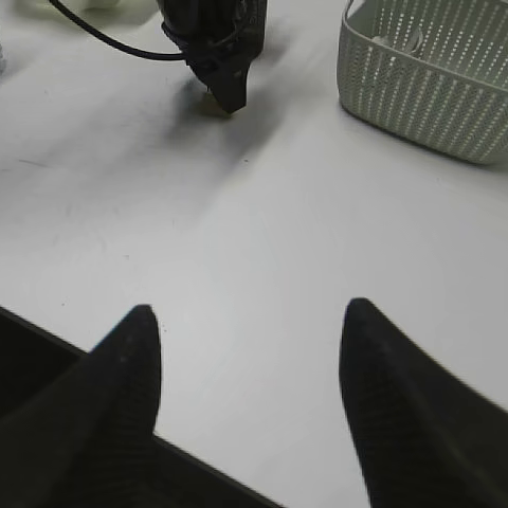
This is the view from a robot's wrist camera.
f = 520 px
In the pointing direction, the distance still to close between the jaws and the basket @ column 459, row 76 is 33.5 cm.
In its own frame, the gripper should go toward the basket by 17.4 cm right and 1.4 cm up.
